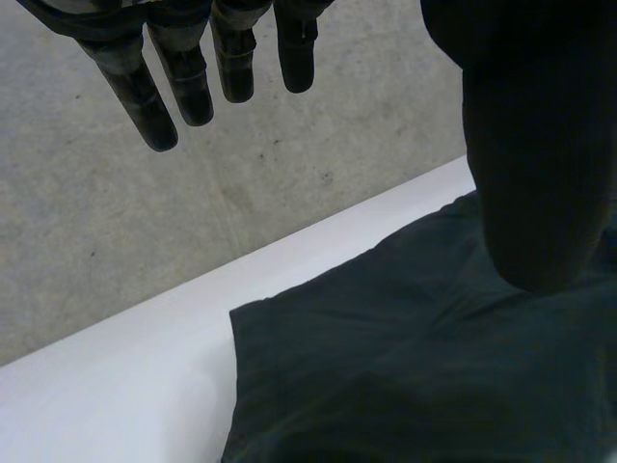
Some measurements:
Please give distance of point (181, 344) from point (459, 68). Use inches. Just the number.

33

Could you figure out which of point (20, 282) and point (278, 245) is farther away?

point (278, 245)

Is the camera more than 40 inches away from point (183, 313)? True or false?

false

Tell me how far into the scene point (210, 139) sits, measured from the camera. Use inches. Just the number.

25

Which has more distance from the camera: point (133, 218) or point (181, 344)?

point (133, 218)

